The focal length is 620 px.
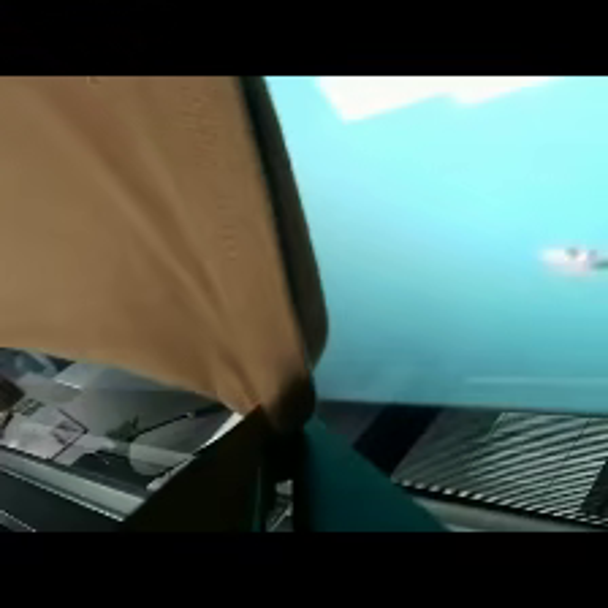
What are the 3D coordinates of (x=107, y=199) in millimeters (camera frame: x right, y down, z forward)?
(-44, -39, 177)

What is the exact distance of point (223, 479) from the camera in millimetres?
117

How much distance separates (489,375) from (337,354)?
0.04 metres

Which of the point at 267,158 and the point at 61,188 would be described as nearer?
the point at 267,158

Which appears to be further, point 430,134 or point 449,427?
point 449,427

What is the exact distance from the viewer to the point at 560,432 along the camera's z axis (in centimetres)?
14.6

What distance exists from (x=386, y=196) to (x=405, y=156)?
0.037 ft

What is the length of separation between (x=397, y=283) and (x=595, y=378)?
4.7cm

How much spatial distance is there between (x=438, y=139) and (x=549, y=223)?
1.02 inches

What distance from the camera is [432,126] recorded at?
11.7 centimetres

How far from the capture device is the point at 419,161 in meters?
0.12

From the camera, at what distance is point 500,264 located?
0.418ft

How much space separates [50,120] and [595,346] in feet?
0.47

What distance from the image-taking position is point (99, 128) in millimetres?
157

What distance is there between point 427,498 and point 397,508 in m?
0.08

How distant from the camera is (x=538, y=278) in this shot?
0.408 ft

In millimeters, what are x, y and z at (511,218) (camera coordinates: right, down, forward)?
(48, -23, 119)

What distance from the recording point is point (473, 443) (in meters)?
0.16

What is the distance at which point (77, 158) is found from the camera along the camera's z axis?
0.17 meters

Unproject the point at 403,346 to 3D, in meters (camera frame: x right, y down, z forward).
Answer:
(0.036, 0.002, 0.159)

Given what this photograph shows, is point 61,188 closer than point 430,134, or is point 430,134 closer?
point 430,134
